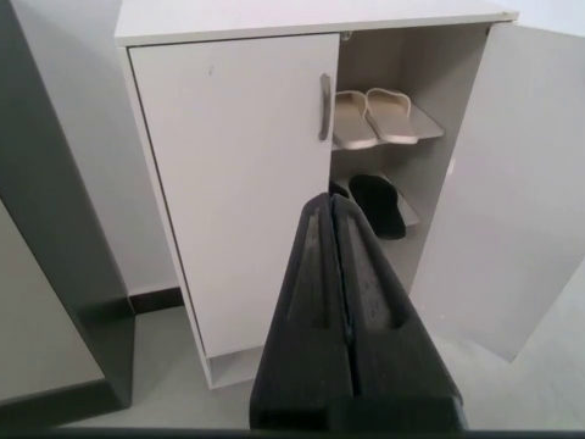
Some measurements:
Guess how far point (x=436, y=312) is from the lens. It's roughly 34.9 inches from the lens.
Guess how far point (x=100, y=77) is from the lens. It's roughly 28.0 inches from the lens.
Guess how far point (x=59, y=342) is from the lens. It's roughly 27.5 inches from the lens.
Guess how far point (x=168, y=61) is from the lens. It's roughly 17.8 inches from the lens.
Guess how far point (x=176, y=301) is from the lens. It's roughly 43.5 inches from the lens.
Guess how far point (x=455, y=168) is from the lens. It's roughly 27.0 inches from the lens.
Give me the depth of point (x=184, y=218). 23.5 inches, roughly.
